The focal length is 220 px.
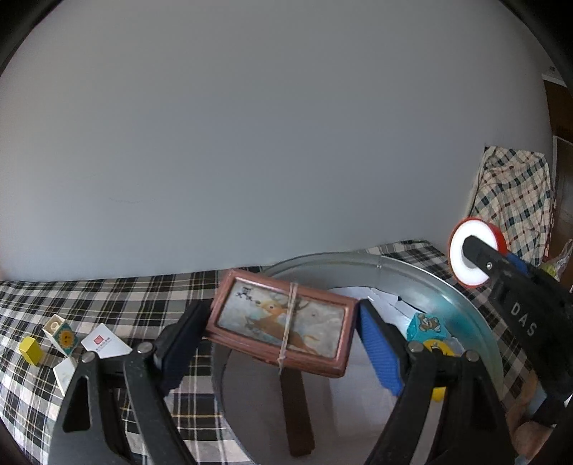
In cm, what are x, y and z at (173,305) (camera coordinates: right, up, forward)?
(-14.2, -8.1, 26.1)

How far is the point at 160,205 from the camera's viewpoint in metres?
0.28

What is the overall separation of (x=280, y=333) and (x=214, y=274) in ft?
0.84

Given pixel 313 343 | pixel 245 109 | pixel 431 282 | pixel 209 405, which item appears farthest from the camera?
pixel 245 109

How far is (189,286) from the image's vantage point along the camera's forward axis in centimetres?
30.1

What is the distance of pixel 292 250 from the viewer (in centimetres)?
36.4

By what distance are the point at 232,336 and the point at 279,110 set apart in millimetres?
282

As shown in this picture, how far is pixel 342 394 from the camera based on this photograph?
14.4 centimetres

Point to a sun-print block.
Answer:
[62, 334]

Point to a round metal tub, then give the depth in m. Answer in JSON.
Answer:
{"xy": [461, 300], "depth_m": 0.178}

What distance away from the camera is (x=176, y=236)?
30.3cm

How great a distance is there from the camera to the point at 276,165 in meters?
0.30

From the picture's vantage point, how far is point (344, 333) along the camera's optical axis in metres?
0.10

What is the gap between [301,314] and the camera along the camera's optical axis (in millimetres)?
101

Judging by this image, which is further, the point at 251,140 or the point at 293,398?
the point at 251,140

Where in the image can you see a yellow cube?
[31,351]

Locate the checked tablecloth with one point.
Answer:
[88,296]

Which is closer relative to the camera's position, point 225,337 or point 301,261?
point 225,337

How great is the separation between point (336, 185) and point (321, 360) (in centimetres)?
29.4

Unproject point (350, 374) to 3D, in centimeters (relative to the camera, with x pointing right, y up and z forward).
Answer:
(6.1, -11.3, 15.9)

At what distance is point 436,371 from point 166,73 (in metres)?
0.37
